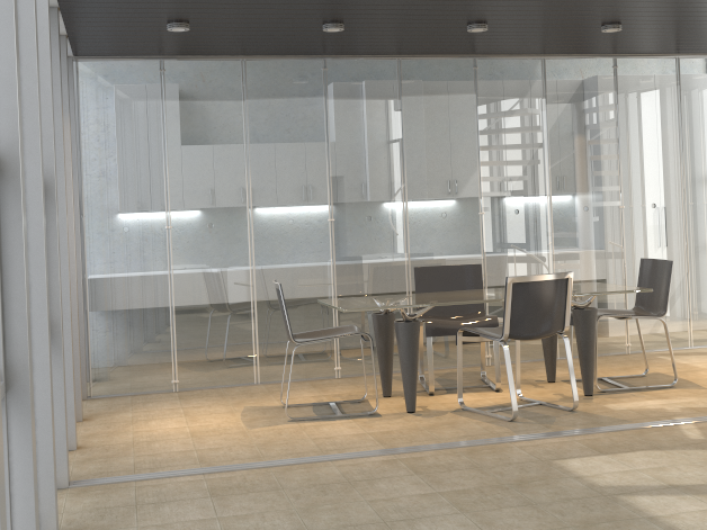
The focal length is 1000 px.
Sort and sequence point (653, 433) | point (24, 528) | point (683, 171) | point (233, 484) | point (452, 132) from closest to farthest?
point (24, 528) → point (233, 484) → point (653, 433) → point (452, 132) → point (683, 171)

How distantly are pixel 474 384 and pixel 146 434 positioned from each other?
262cm

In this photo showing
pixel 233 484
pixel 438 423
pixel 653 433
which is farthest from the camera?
pixel 438 423

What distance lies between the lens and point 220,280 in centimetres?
816

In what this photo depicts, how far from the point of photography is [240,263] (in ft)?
26.9

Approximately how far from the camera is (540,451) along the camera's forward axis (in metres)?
5.56

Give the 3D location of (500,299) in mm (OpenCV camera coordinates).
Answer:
(1001, 236, 6806)

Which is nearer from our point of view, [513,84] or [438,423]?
[438,423]

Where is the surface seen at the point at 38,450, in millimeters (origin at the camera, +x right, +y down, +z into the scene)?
(-1348, 794, 4352)

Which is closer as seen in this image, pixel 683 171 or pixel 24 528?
pixel 24 528

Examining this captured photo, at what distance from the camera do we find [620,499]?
461cm

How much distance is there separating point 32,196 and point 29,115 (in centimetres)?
35

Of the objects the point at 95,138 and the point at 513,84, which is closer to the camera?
the point at 95,138

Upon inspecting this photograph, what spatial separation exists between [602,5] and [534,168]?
7.62 feet

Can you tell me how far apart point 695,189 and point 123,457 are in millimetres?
5807

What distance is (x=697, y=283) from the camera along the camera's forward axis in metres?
9.16

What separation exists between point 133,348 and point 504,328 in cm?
319

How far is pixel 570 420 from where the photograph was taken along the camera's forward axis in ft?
20.8

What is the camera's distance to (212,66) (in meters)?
8.08

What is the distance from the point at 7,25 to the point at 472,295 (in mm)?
4443

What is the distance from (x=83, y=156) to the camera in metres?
7.91

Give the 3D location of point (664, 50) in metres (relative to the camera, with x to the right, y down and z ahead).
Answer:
(2.75, -1.90, 8.68)

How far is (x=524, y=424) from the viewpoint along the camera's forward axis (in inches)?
247
